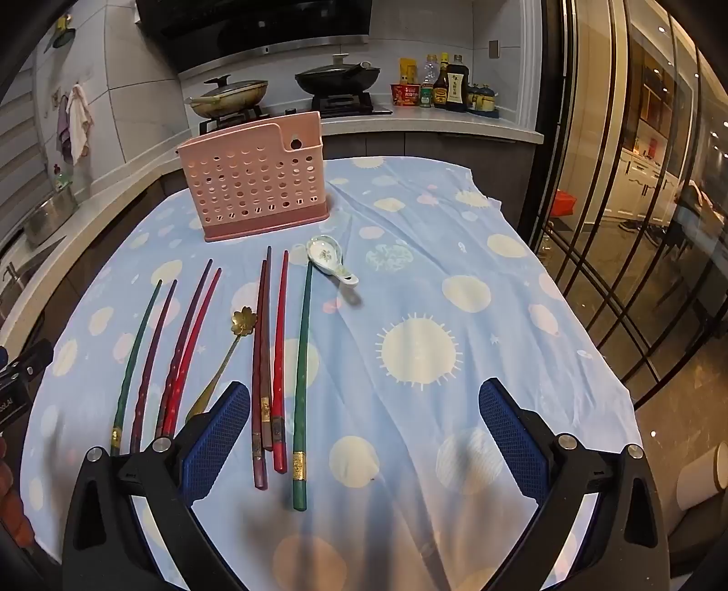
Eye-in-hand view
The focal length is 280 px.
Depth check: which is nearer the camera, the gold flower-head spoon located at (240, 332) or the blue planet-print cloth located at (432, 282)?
The gold flower-head spoon.
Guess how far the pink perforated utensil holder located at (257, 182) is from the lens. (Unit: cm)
30.8 centimeters.
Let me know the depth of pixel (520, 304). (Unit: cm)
25.0 centimeters.
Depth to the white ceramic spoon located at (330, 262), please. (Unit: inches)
11.7 inches.
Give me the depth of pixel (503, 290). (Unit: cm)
26.5 centimeters.
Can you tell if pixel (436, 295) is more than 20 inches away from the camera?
No.
